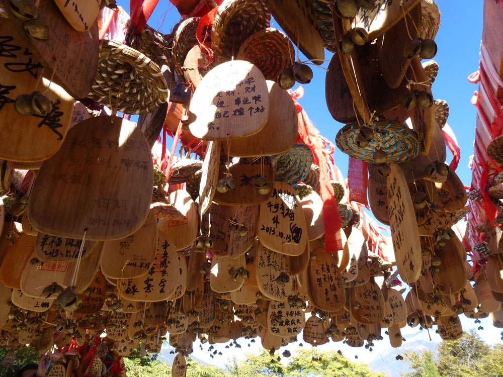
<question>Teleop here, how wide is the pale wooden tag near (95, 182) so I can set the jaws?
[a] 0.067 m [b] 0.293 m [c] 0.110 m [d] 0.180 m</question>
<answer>c</answer>
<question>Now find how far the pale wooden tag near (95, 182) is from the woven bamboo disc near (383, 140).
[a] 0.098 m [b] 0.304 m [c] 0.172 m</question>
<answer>b</answer>
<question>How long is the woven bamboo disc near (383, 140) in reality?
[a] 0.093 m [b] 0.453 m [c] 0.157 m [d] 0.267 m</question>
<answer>a</answer>
